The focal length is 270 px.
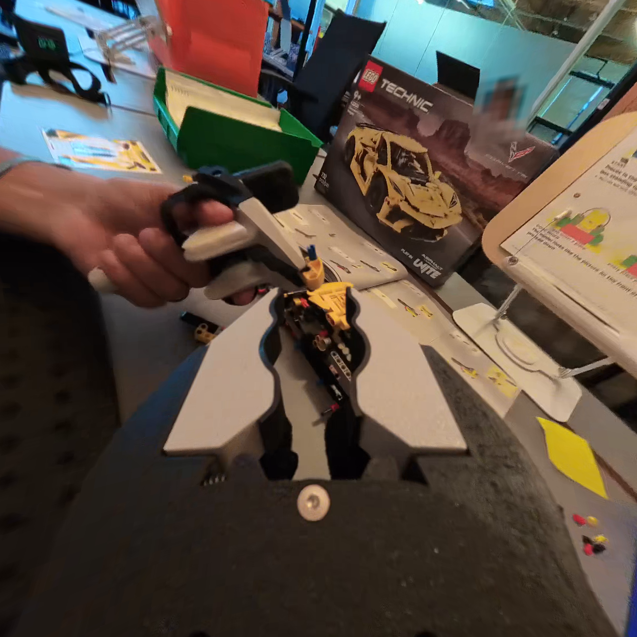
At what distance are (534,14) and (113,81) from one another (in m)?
4.692

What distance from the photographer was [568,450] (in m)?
0.357

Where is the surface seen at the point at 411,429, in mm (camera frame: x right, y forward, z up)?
(23, 66, -28)

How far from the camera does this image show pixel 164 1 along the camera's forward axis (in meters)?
0.732

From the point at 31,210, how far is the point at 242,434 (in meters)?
0.254

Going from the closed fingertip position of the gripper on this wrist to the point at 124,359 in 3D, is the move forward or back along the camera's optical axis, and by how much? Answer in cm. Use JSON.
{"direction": "forward", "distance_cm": 7.6}

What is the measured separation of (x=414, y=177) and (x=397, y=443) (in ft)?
1.816

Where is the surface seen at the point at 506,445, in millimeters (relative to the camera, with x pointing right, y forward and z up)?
(44, 63, -30)

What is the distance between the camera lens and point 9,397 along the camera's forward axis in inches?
6.59

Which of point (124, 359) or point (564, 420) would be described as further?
point (564, 420)

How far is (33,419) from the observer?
0.541 ft

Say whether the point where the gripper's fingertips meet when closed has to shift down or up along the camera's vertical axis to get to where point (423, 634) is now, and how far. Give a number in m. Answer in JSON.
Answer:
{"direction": "down", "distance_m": 0.061}

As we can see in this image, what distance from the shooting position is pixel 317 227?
0.523 m

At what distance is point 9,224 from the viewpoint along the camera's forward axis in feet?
0.640

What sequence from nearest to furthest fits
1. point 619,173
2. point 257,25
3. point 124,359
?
point 124,359 → point 619,173 → point 257,25

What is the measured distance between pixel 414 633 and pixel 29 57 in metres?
0.883

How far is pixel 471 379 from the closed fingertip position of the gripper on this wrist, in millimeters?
336

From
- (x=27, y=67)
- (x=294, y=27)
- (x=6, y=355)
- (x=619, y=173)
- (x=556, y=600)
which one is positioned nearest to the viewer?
(x=556, y=600)

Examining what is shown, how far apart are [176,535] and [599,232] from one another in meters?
0.511

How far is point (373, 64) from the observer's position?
503 mm

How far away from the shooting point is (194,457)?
2.42 inches

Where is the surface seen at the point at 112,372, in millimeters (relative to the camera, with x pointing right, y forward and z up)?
(-167, 217, -44)

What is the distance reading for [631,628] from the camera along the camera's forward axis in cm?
22.7

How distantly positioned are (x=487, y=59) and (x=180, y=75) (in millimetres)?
4482

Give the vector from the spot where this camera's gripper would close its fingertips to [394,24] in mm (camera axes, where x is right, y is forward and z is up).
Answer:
(1137, 3836, 4370)

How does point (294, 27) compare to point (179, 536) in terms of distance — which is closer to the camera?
point (179, 536)

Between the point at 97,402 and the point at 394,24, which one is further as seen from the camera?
the point at 394,24
